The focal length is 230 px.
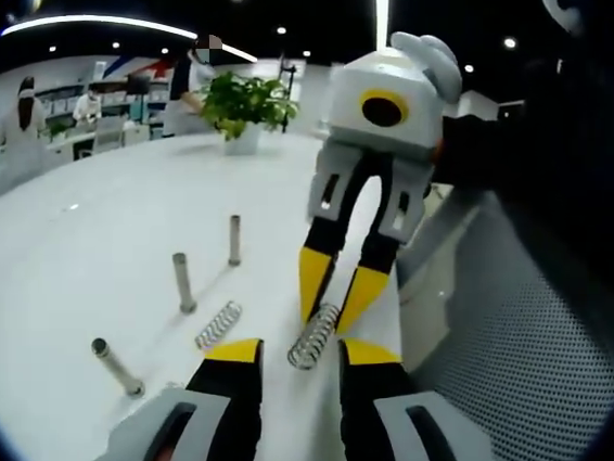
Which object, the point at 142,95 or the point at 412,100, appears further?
the point at 142,95

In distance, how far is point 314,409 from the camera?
0.125 metres

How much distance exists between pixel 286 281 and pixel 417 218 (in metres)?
0.156

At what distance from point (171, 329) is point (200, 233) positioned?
165 mm

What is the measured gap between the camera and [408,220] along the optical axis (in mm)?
137

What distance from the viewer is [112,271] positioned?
0.624ft

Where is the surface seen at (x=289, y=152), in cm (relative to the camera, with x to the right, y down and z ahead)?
(-8.2, -35.6, 100.4)

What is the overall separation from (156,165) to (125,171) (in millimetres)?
109

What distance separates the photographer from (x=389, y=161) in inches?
5.90

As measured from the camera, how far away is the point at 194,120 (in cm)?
126.1

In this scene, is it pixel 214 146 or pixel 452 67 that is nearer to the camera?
pixel 452 67

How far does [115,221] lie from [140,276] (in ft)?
0.540

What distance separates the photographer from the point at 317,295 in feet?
0.459

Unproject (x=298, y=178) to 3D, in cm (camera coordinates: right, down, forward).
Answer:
(-2.3, -14.5, 62.9)

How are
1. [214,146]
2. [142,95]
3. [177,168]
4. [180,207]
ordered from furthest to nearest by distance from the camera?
1. [142,95]
2. [214,146]
3. [177,168]
4. [180,207]

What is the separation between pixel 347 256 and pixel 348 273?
39 mm

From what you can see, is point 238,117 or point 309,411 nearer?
point 309,411

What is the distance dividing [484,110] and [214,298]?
177.36 inches

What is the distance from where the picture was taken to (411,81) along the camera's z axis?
0.300 ft

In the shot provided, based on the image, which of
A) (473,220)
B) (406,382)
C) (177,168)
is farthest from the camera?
(177,168)

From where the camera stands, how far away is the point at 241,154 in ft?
2.624

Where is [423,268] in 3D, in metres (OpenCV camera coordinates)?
(0.148, 0.048, 0.262)

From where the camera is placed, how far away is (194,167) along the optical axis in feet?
1.974
